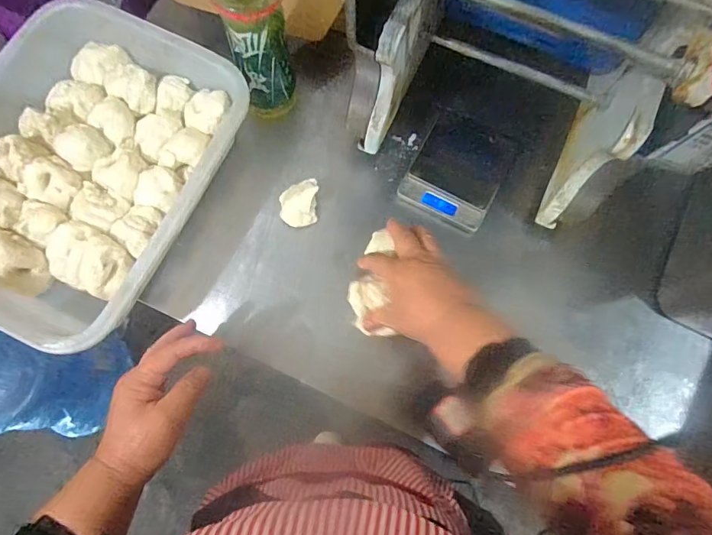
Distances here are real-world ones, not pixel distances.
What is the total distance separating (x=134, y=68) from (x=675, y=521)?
0.611 m

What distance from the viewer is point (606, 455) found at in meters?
0.258

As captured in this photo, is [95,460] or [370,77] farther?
[370,77]

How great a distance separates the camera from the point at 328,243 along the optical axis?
0.518 m

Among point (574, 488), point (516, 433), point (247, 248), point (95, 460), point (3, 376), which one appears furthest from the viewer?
point (3, 376)

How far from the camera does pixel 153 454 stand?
1.103 ft

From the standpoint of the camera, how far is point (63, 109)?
0.496m

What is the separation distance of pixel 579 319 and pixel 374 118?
1.061 ft

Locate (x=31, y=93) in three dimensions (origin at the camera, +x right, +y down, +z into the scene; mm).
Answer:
(-372, -198, 506)

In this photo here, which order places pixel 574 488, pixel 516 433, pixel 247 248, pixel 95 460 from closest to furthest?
pixel 574 488
pixel 516 433
pixel 95 460
pixel 247 248

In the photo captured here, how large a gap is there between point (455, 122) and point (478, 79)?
0.170ft

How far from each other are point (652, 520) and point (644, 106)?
0.301 meters

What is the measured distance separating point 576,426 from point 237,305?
35.8 centimetres

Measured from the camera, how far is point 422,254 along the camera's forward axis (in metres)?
0.432

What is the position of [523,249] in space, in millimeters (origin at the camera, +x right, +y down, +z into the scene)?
(200, -20, 537)

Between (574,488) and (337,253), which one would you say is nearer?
(574,488)

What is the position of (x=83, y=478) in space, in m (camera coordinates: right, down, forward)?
(-0.206, 0.160, 0.314)

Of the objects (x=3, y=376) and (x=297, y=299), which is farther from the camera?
(x=3, y=376)

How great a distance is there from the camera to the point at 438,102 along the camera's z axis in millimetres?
550

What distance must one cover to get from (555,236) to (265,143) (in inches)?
14.64

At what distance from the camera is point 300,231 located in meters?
0.516

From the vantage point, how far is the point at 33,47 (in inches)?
19.33

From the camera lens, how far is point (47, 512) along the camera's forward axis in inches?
11.99
